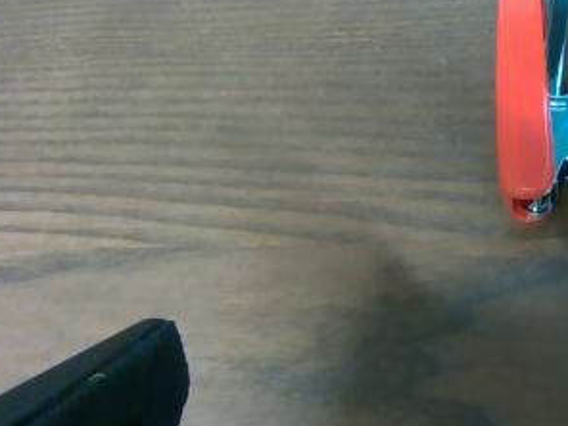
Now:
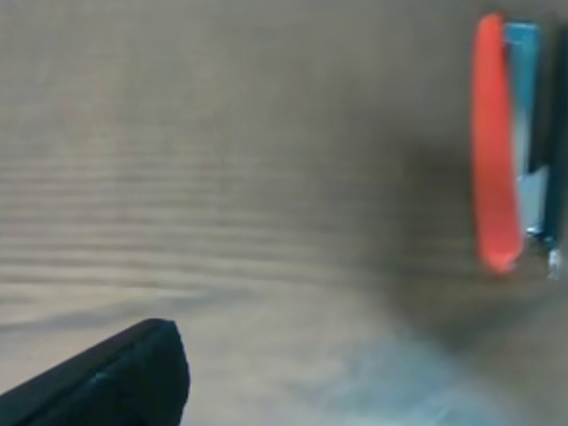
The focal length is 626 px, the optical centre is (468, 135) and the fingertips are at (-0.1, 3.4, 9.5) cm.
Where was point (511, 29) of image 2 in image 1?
out of view
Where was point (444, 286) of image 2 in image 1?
[455, 242]
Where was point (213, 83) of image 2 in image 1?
[202, 14]
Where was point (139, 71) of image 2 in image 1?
[121, 4]
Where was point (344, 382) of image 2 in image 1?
[317, 360]
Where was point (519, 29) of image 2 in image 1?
out of view
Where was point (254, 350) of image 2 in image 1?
[201, 315]
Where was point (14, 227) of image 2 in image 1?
out of view
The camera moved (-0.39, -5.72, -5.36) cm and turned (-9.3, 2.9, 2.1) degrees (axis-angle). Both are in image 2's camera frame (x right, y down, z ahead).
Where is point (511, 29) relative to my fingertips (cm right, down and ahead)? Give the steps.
Match in image 1: out of view, so can't triangulate
Depth ≈ 25.7 cm
Right of the camera = (x − centre x) × depth ÷ focal length = (511 − 468) × 25.7 ÷ 626 = 1.8 cm
Down from the camera = (y − centre y) × depth ÷ focal length = (29 − 135) × 25.7 ÷ 626 = -4.4 cm
From the fingertips = (right, down, depth) − fingertips = (1.8, -4.4, 25.7) − (-0.1, 3.4, 9.5) = (1.9, -7.8, 16.2) cm
Between the fingers? no
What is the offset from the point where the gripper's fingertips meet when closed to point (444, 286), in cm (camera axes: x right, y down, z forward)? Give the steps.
Match in image 1: (455, 242)
Lens distortion: small
Without the rotation = (455, 242) rotated by (9.3, -2.9, -2.1) degrees = (426, 140)
Disparity in y = 140 − 286 = -146 px
Pixels from centre = 140 − 135 = 5 px
Depth = (focal length × move down − pixels from centre × move ahead) ÷ disparity = (626 × (-5.72) − 5 × (-5.36)) ÷ (-146) = (-3580.72 − (-26.8)) ÷ (-146) = -3553.92 ÷ (-146) = 24.3 cm
Right of the camera = (x − centre x) × depth ÷ focal length = (444 − 468) × 24.3 ÷ 626 = -0.9 cm
Down from the camera = (y − centre y) × depth ÷ focal length = (286 − 135) × 24.3 ÷ 626 = 5.9 cm
From the fingertips = (right, down, depth) − fingertips = (-0.9, 5.9, 24.3) − (-0.1, 3.4, 9.5) = (-0.8, 2.5, 14.8) cm
Between the fingers? no
